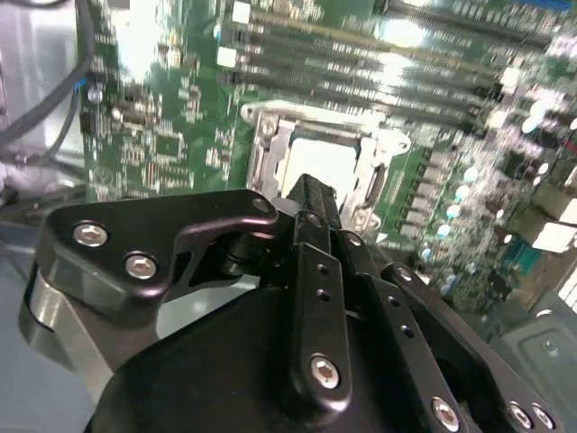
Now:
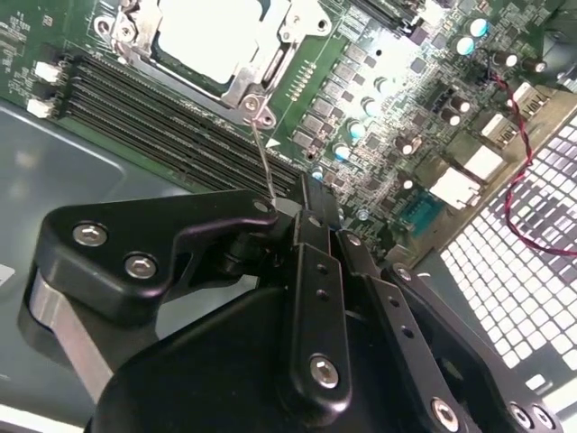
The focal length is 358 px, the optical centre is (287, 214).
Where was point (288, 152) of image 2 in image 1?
[396, 239]
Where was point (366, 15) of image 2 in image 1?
[437, 125]
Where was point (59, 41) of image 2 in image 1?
hidden
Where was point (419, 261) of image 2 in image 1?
[537, 300]
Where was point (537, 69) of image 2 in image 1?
out of view
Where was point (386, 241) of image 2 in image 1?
[498, 285]
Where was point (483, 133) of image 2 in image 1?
[566, 183]
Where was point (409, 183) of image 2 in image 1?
[509, 237]
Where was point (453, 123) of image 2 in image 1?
[535, 182]
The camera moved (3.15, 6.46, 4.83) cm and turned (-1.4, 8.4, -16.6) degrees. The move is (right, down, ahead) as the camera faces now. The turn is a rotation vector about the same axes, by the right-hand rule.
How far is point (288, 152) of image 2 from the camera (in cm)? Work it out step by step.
Match in image 1: (396, 239)
Lens distortion: small
With the camera's turn undone = (396, 239) rotated by (1.4, -8.4, 16.6) degrees = (331, 251)
Disparity in y = 251 − 152 = 99 px
Pixels from centre = 251 − 214 = 37 px
Depth = (focal length × move down − pixels from centre × move ahead) / disparity = (358 × 6.46 − 37 × 4.83) / 99 = (2312.68 − 178.71) / 99 = 2133.97 / 99 = 21.6 cm
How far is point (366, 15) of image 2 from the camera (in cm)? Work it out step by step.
Match in image 1: (437, 125)
Lens distortion: small
With the camera's turn undone = (437, 125) rotated by (1.4, -8.4, 16.6) degrees = (399, 158)
Disparity in y = 158 − 15 = 143 px
Pixels from centre = 158 − 214 = -56 px
Depth = (focal length × move down − pixels from centre × move ahead) / disparity = (358 × 6.46 − (-56) × 4.83) / 143 = (2312.68 − (-270.48)) / 143 = 2583.16 / 143 = 18.1 cm
